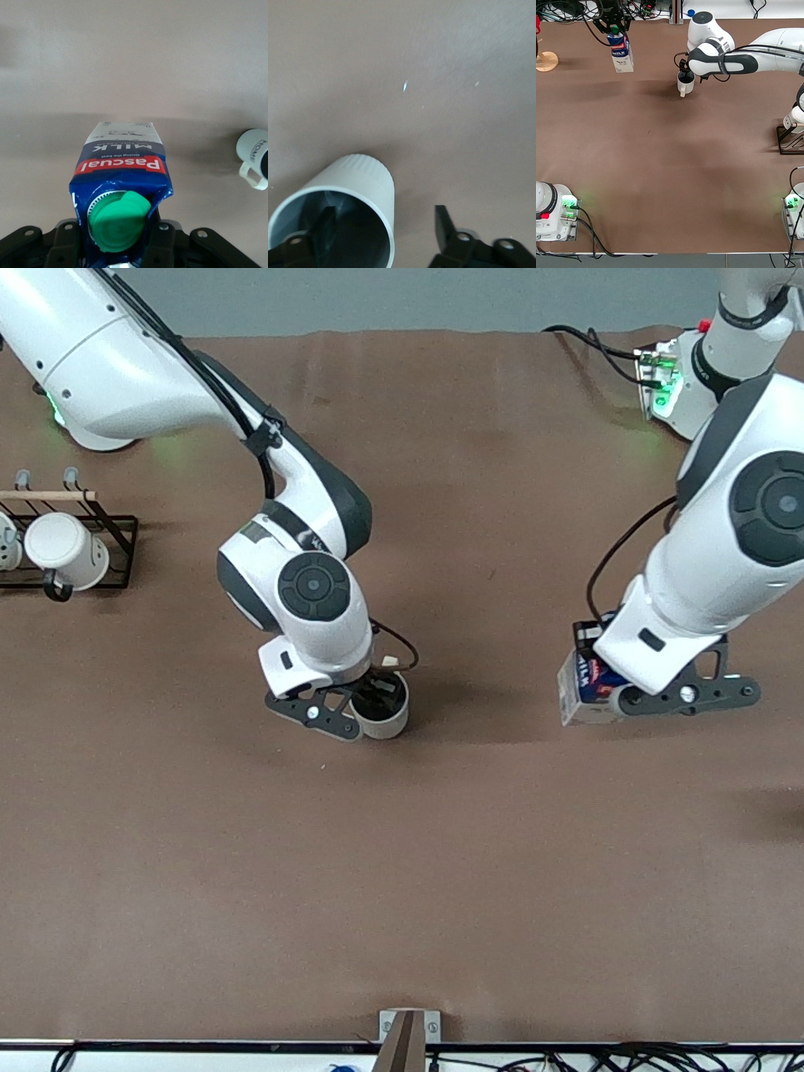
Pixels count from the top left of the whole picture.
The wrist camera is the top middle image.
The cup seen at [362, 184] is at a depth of 15.0 cm.
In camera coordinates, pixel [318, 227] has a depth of 12.3 cm.
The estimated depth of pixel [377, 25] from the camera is 20.5 cm.
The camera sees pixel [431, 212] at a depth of 23.3 cm.
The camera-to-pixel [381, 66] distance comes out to 21.0 cm.
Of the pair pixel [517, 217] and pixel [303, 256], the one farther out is pixel [517, 217].
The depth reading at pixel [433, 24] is 20.4 cm.
